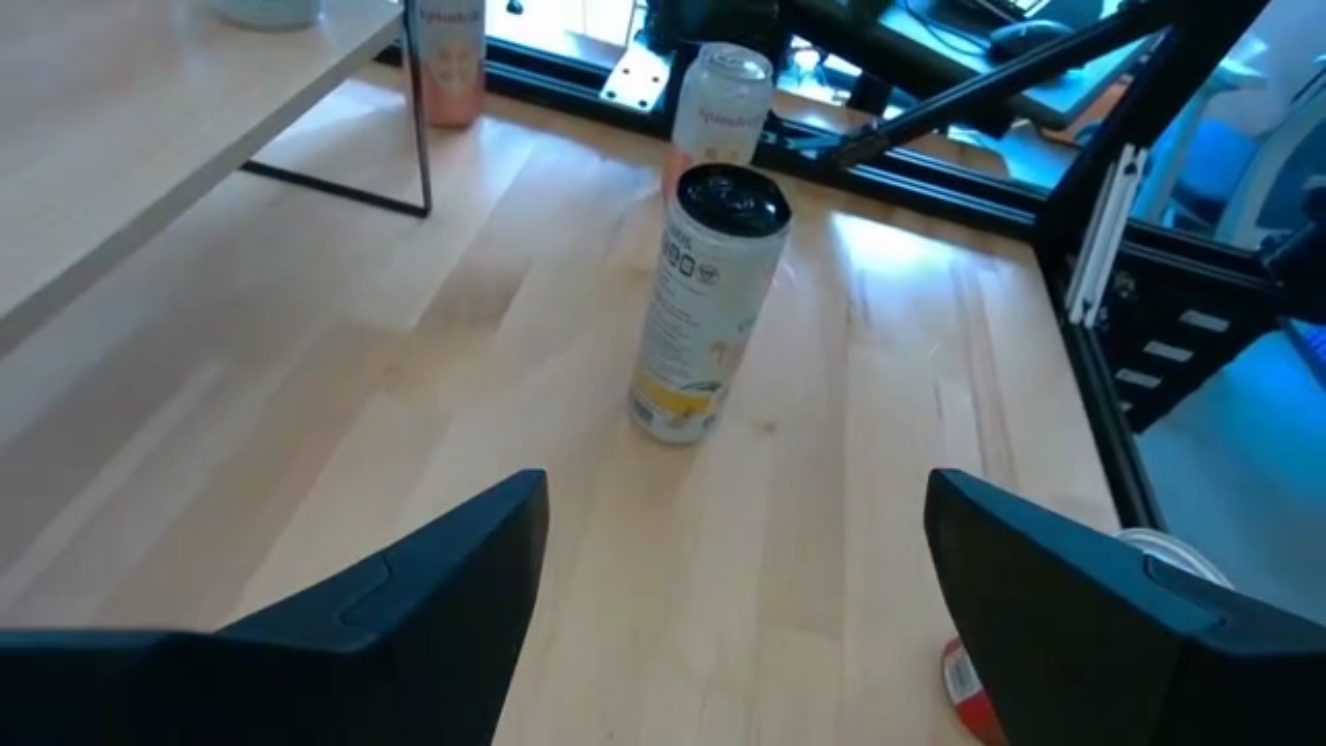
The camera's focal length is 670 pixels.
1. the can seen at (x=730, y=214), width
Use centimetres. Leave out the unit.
5.1
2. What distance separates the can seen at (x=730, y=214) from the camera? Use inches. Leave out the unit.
11.7
